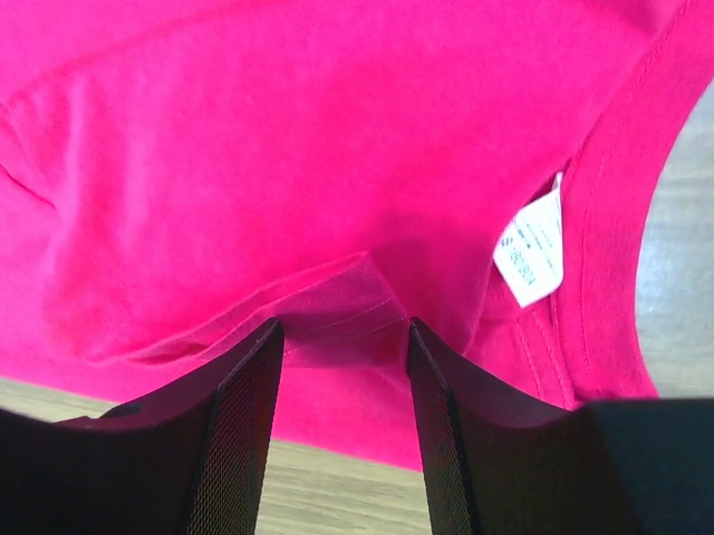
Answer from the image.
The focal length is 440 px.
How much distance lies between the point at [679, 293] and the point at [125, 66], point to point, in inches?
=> 8.0 inches.
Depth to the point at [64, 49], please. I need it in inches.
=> 5.9 inches.
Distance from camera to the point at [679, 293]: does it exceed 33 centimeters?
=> Nope.
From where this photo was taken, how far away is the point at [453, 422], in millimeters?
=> 75 millimeters.
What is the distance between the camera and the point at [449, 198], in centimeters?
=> 14.5 centimeters.
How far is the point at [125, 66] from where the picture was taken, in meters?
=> 0.149 meters.
